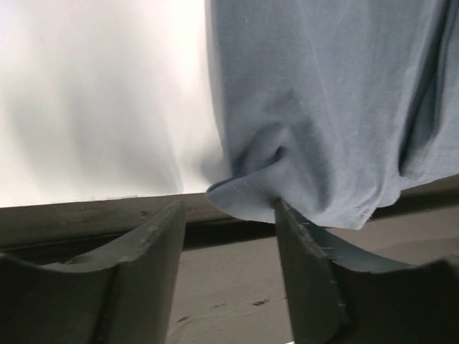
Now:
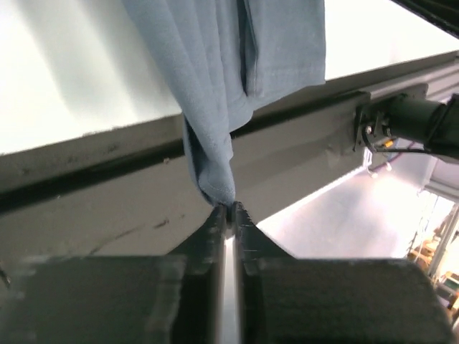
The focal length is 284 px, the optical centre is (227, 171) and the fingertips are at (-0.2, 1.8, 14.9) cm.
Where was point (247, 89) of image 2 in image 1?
[403, 168]
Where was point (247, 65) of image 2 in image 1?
[414, 142]
